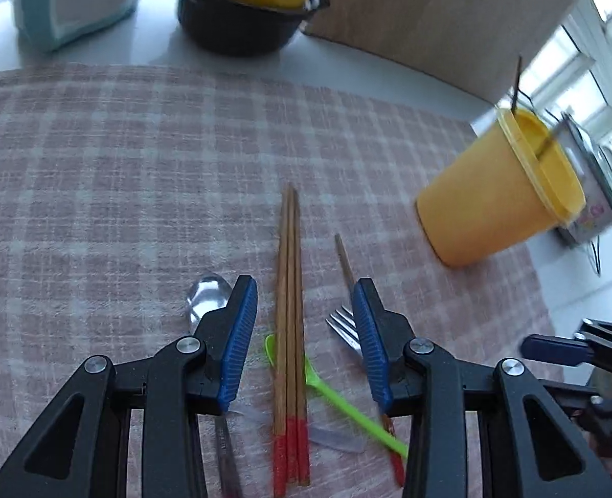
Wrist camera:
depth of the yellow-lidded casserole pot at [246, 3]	22.3cm.
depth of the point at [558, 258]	45.9cm.
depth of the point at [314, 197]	26.5cm.
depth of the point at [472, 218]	25.2cm.
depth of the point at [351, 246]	26.2cm.
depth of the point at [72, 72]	20.0cm.
